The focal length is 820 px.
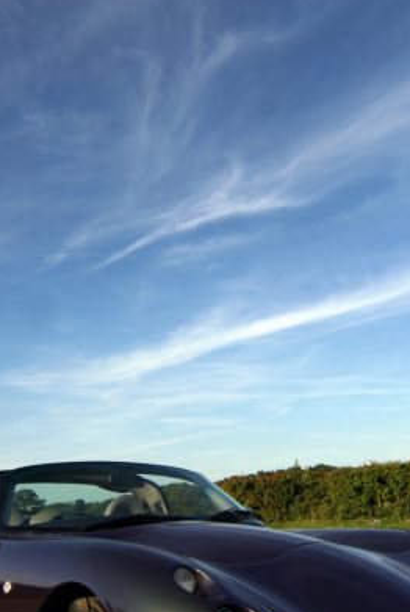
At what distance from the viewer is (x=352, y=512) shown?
21.8 meters

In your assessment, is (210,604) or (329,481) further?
(329,481)

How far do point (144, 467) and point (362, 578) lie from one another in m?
1.62

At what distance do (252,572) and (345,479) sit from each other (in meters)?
20.3

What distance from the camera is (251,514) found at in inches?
155

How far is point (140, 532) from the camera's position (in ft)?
9.78

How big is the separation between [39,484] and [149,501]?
51 centimetres

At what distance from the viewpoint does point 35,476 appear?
3.82 metres

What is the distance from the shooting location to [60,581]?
2.62m

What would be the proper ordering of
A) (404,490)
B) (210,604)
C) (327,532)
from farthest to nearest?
(404,490) > (327,532) > (210,604)

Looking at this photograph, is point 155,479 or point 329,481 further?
point 329,481

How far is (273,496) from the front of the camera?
23836 mm

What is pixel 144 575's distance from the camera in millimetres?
2355

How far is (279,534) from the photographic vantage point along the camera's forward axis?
313cm

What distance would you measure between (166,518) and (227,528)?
375 mm

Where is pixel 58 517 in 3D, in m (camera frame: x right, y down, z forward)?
(-0.62, 0.91, 3.43)

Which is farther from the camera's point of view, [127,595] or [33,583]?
[33,583]

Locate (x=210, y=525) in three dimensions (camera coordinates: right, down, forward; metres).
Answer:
(0.02, 0.88, 3.20)

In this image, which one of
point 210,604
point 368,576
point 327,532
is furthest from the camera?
point 327,532

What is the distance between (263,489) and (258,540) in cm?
2166

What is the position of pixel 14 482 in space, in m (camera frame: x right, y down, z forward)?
(-0.87, 0.82, 3.74)

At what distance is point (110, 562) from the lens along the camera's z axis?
8.17ft

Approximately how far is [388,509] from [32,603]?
65.1ft
